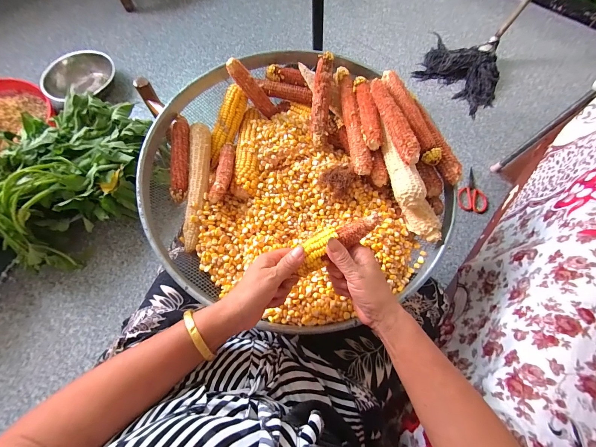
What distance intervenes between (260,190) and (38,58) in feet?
4.421

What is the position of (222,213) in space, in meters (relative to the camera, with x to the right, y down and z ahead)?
(-0.130, -0.016, 0.460)

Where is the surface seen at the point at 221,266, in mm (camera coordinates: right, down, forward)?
(-120, 68, 419)

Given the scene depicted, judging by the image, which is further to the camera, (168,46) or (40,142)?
(168,46)

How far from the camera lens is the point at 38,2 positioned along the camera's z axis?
3.933ft

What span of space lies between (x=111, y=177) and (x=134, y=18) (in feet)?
3.105

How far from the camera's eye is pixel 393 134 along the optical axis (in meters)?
0.411

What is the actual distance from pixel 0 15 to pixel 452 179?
187.6 cm

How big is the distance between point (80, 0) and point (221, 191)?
150.7 centimetres

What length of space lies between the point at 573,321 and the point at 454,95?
3.303 feet

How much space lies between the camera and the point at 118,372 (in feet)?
0.836

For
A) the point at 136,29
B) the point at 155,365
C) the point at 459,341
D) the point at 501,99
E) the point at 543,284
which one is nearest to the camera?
the point at 155,365

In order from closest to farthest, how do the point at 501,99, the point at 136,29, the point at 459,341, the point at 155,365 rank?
the point at 155,365, the point at 459,341, the point at 501,99, the point at 136,29

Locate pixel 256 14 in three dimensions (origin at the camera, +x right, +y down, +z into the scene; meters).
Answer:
(-0.190, -0.966, 1.239)

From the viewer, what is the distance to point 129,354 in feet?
0.868

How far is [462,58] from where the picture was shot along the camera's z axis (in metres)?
1.070

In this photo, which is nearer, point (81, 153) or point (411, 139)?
point (411, 139)

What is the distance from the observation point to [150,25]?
119.8 cm

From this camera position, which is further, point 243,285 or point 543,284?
point 543,284

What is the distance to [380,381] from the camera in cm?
38.7

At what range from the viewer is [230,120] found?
498mm

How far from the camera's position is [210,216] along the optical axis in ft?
1.460

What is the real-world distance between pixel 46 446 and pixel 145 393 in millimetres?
72
